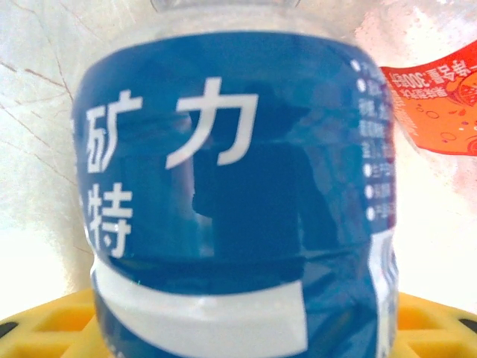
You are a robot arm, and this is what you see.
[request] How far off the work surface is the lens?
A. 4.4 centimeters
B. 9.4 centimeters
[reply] B
